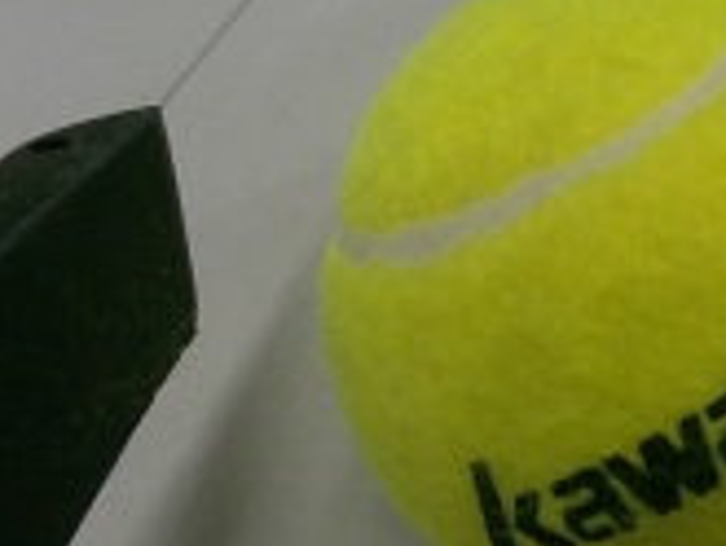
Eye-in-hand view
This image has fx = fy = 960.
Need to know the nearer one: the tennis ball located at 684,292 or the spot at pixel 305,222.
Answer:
The tennis ball located at 684,292
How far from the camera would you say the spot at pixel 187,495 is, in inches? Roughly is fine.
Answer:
Roughly 5 in
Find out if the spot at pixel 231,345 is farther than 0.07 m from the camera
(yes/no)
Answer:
Yes
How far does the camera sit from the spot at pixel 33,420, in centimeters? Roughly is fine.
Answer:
Roughly 8 cm
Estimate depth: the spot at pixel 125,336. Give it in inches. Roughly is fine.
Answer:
Roughly 3 in
